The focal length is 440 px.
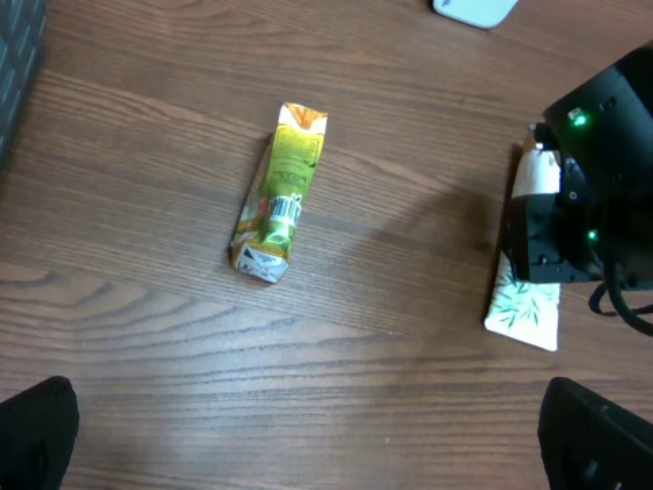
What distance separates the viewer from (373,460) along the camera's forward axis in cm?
33.9

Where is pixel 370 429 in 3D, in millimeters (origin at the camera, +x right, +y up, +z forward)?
(34, -144, 346)

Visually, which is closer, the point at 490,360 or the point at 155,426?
the point at 155,426

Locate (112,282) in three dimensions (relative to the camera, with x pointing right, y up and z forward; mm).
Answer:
(-158, -27, 315)

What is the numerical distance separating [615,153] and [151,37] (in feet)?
1.207

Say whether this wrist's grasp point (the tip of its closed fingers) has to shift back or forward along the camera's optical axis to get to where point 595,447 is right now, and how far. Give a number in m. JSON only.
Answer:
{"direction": "back", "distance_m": 0.020}

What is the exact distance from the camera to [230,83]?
397 mm

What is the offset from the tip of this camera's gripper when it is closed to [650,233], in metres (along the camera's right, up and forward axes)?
(0.176, 0.040, 0.145)

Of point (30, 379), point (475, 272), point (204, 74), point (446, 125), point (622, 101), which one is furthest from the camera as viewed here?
point (446, 125)

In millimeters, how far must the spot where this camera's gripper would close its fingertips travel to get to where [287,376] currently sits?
252

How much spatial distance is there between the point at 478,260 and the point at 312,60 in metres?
0.252

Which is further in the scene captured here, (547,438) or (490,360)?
(490,360)

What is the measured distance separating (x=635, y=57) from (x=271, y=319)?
27.3 centimetres

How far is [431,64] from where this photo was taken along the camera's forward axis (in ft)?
1.593

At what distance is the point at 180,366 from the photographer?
0.314m

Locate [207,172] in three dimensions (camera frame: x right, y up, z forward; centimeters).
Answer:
(-10.0, 6.1, 36.4)

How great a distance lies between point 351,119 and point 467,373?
25.5 cm

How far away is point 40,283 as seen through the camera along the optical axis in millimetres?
300

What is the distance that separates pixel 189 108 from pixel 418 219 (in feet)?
0.751

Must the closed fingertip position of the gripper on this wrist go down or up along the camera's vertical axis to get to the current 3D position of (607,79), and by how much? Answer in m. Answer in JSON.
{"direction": "up", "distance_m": 0.116}

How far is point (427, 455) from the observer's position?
1.163ft

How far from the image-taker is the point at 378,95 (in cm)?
44.8

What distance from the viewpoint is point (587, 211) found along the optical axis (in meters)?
0.304

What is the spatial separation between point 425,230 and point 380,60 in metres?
0.188

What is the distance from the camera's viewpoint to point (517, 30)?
0.549 metres

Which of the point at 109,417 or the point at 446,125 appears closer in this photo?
the point at 109,417

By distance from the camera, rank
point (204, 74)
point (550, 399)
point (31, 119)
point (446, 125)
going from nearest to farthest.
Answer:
point (550, 399)
point (31, 119)
point (204, 74)
point (446, 125)
